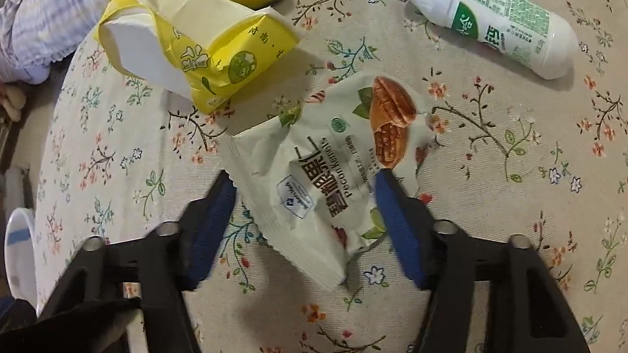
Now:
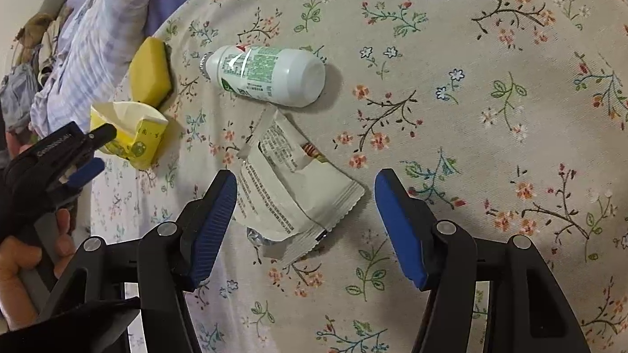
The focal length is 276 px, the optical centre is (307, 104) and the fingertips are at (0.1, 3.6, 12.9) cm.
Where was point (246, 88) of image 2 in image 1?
[506, 30]
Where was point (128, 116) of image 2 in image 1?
[185, 14]
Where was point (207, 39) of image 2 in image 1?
out of view
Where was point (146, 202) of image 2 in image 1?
[180, 174]
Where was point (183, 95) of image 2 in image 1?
[319, 9]
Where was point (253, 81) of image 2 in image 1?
[520, 25]
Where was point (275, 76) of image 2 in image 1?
[551, 32]
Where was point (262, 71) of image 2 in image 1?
[533, 19]
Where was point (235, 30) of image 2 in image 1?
out of view
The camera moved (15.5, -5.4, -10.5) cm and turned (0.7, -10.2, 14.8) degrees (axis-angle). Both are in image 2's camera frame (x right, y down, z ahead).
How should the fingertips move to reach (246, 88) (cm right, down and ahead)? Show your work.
In image 1: (506, 30)
Lens distortion: too large to triangulate
Depth ≈ 20.1 cm
Right of the camera = (x - centre x) × depth / focal length = (246 - 307) × 20.1 / 276 = -4.4 cm
Down from the camera = (y - centre y) × depth / focal length = (88 - 104) × 20.1 / 276 = -1.2 cm
From the fingertips = (right, down, depth) - fingertips = (-4.4, -1.2, 20.1) - (0.1, 3.6, 12.9) = (-4.5, -4.8, 7.2) cm
Between the fingers? no
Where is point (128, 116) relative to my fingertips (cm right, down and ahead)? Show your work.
In image 1: (185, 14)
Lens distortion: too large to triangulate
Depth ≈ 28.0 cm
Right of the camera ≈ -21.4 cm
Down from the camera ≈ 1.4 cm
From the fingertips = (right, down, depth) - fingertips = (-21.4, 1.4, 28.0) - (0.1, 3.6, 12.9) = (-21.5, -2.2, 15.1) cm
Between the fingers? no
